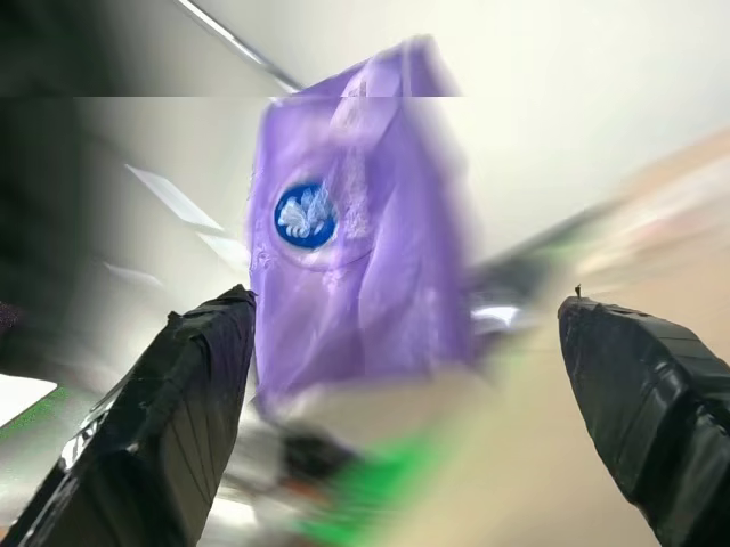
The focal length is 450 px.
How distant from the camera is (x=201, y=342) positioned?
0.071 m

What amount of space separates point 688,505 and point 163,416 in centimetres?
7.4

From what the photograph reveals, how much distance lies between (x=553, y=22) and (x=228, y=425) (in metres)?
0.926

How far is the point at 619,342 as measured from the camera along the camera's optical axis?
0.077m

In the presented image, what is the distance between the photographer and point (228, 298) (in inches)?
3.72

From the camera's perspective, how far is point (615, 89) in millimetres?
800

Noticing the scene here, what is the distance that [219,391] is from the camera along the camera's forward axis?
3.08 inches

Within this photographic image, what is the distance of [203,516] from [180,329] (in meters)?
0.029

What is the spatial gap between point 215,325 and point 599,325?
7.1cm

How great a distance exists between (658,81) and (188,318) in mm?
949

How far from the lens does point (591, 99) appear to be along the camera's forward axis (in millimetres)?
812

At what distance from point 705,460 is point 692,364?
1.3cm

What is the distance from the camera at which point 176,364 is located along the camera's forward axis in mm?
63

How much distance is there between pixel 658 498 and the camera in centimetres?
6.8

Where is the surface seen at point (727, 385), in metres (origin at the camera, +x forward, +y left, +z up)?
(0.060, -0.050, -0.015)

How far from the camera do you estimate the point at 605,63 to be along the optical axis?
791 millimetres

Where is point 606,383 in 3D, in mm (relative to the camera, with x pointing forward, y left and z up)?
(82, -45, -20)

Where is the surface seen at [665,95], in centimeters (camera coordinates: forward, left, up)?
(77.7, -53.6, 31.2)
